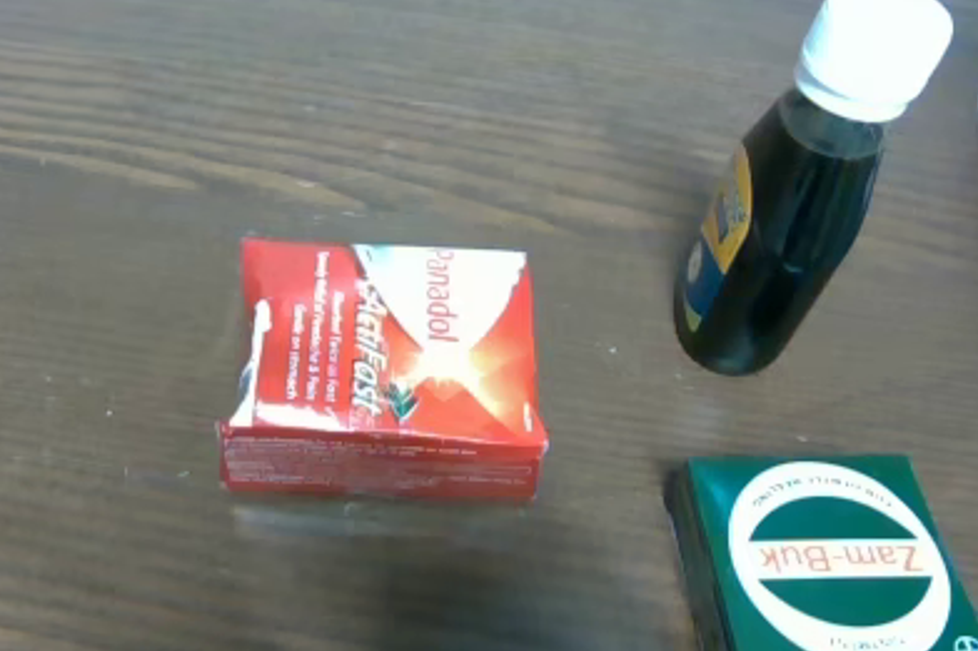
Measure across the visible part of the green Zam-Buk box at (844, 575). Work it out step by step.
Actual size ~ 6.5 cm
Edges: (688, 588), (952, 567)
Size in pixels = sqrt((952 - 688)**2 + (588 - 567)**2) = 265 px
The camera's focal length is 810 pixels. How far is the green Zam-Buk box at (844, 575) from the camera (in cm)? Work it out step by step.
Distance = focal length * actual size / size in pixels = 810 * 6.5 / 265 = 19.9 cm
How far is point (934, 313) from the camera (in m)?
0.292
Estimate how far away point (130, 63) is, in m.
0.338
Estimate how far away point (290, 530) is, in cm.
22.2
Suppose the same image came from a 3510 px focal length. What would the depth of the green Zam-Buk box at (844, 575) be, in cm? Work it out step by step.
Distance = focal length * actual size / size in pixels = 3510 * 6.5 / 265 = 86.1 cm
